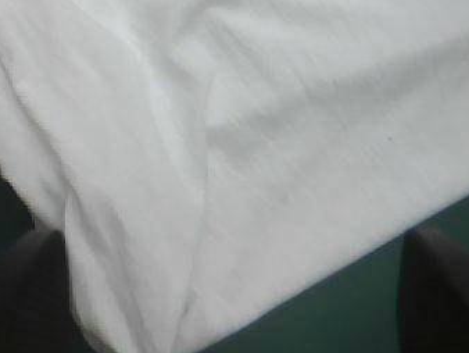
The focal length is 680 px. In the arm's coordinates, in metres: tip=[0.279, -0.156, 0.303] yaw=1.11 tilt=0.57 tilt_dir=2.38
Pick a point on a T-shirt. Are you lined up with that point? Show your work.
T-shirt: at (240, 34)
Going straight down, the gripper lands at: (154, 243)
Offset right in the picture ≈ 0.045 m
Offset up in the picture ≈ 0.106 m
Picture right, in the arm's axes = (cos(yaw), sin(yaw)) = (cos(1.11), sin(1.11)) = (0.445, 0.896)
Picture up, in the arm's axes = (-sin(yaw), cos(yaw)) = (-0.896, 0.445)
Move = offset right × picture right + offset up × picture up = 0.045 × (0.445, 0.896) + 0.106 × (-0.896, 0.445) = (-0.075, 0.087) m
Target = tip + move = (0.279, -0.156) + (-0.075, 0.087) = (0.204, -0.069) m
Distance to move = √((-0.075)² + 0.087²) = 0.115 m
Lined up (within 0.02 m)? 0.115 ≥ 0.02, so no
